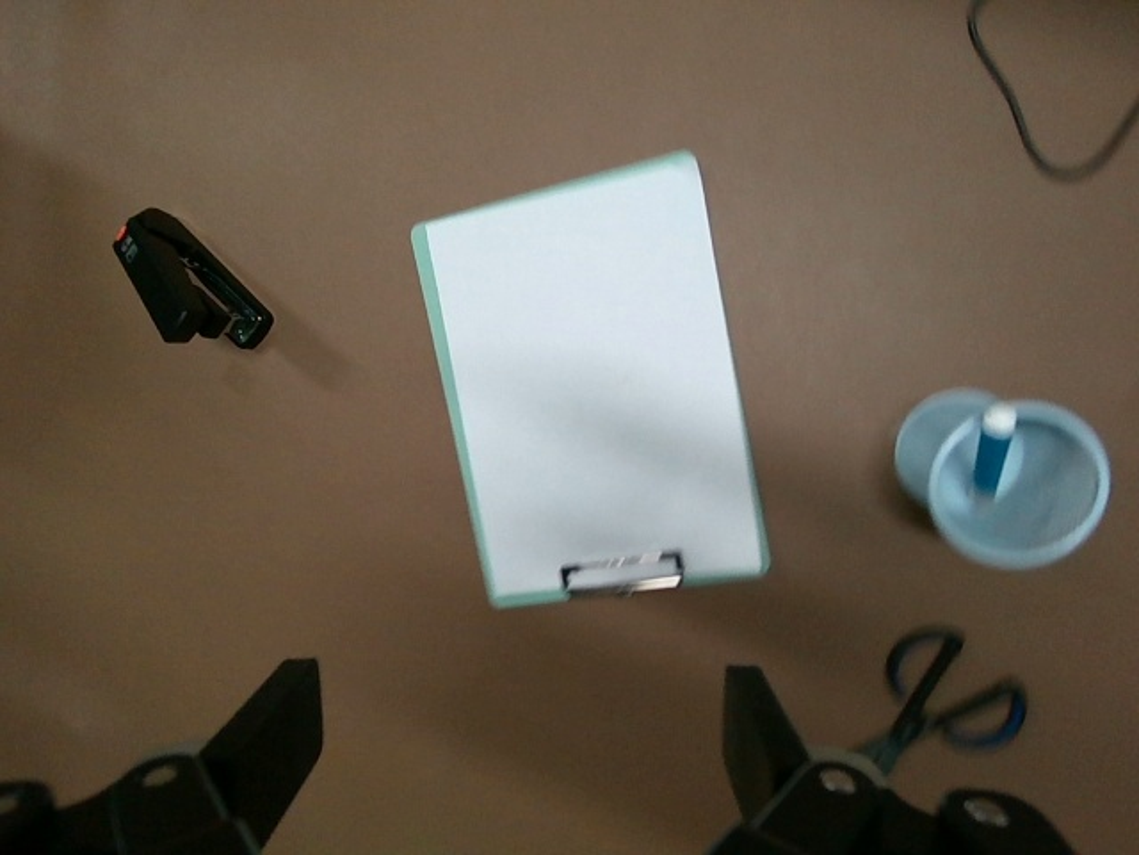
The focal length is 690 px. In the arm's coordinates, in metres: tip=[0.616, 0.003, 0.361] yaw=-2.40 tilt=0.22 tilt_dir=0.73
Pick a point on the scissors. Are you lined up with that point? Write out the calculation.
Scissors: pixel (915, 722)
Where the gripper would land: (660, 456)
Gap right in the picture ≈ 0.186 m
Gap up in the picture ≈ -0.191 m
Picture right, in the arm's axes = (cos(yaw), sin(yaw)) = (cos(-2.40), sin(-2.40)) = (-0.737, -0.675)
Picture up, in the arm's axes = (-sin(yaw), cos(yaw)) = (0.675, -0.737)
Move = gap right × picture right + gap up × picture up = 0.186 × (-0.737, -0.675) + (-0.191) × (0.675, -0.737) = (-0.266, 0.015) m
Goal = tip + move = (0.616, 0.003) + (-0.266, 0.015) = (0.350, 0.018) m
Distance to move = √((-0.266)² + 0.015²) = 0.266 m
Lined up (within 0.02 m)? 0.266 ≥ 0.02, so no
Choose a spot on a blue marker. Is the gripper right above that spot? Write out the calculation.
Blue marker: pixel (999, 423)
Where the gripper would land: (660, 456)
Gap right in the picture ≈ 0.186 m
Gap up in the picture ≈ 0.040 m
Picture right, in the arm's axes = (cos(yaw), sin(yaw)) = (cos(-2.40), sin(-2.40)) = (-0.737, -0.675)
Picture up, in the arm's axes = (-sin(yaw), cos(yaw)) = (0.675, -0.737)
Move = gap right × picture right + gap up × picture up = 0.186 × (-0.737, -0.675) + 0.040 × (0.675, -0.737) = (-0.110, -0.155) m
Goal = tip + move = (0.616, 0.003) + (-0.110, -0.155) = (0.506, -0.152) m
Distance to move = √((-0.110)² + (-0.155)²) = 0.190 m
Lined up (within 0.02 m)? 0.190 ≥ 0.02, so no
